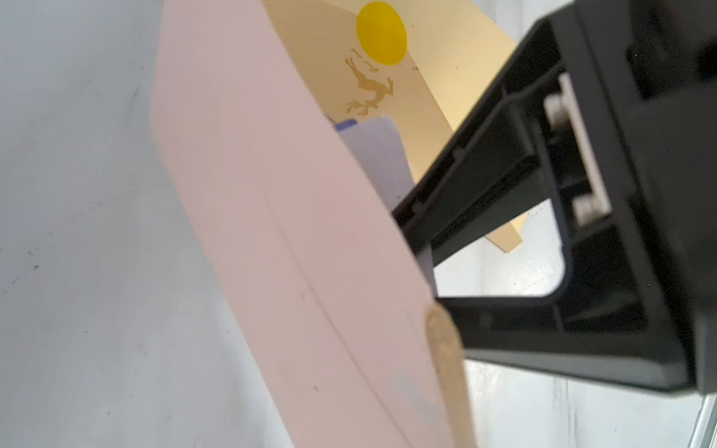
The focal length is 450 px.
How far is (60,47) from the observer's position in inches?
9.07

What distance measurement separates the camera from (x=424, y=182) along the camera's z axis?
0.102 meters

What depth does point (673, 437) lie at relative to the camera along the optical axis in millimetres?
254

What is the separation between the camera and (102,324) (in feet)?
0.707

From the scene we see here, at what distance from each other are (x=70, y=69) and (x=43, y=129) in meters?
0.027

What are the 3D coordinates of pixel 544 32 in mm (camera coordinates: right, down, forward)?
(36, -35, 84)

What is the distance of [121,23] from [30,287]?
113 mm

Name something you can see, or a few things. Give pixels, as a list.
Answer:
- pink envelope (267, 199)

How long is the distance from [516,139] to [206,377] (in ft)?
0.589

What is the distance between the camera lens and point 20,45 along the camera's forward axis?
0.228 m

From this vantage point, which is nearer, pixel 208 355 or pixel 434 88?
pixel 208 355

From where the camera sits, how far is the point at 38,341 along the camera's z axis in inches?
8.32

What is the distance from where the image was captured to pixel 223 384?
8.60 inches

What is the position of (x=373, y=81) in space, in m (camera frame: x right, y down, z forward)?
(0.011, -0.071, 0.252)

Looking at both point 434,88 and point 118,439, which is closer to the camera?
point 118,439

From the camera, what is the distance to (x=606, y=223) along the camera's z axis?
0.209 ft

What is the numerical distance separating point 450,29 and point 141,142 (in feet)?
0.555

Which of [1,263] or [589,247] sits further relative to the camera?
[1,263]
